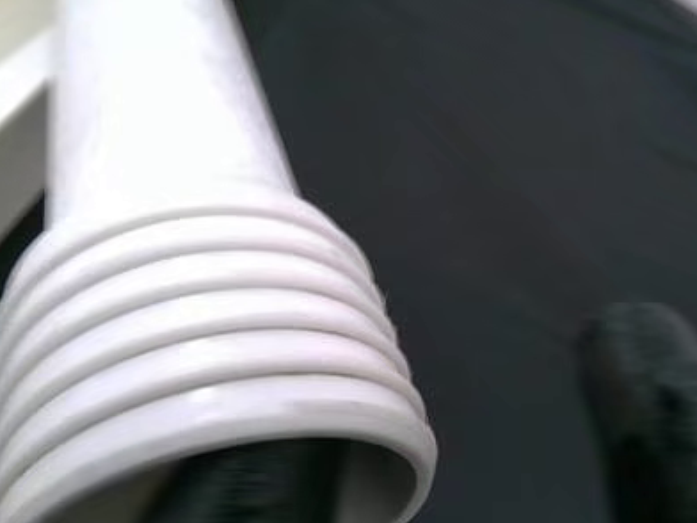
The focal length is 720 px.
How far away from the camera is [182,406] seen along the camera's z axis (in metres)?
0.062

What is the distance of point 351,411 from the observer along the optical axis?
65 mm

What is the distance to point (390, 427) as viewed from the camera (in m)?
0.067

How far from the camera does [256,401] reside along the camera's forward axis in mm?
62

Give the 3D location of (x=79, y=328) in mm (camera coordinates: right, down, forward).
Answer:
(-24, 6, 67)

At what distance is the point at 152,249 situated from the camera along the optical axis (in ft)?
0.232

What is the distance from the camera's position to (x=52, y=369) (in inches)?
2.57

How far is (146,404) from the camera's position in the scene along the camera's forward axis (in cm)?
6.3

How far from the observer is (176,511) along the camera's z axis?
0.204ft

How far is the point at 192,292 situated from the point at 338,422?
0.060 feet

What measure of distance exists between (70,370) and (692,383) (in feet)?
0.195

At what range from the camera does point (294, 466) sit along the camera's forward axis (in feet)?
0.209

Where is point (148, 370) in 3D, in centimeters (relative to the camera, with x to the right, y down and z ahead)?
(-1.7, 0.9, 6.3)

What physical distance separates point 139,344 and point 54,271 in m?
0.014

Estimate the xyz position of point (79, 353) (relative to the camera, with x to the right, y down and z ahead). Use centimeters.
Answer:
(-2.3, 0.8, 6.5)

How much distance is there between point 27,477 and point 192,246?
0.081 ft
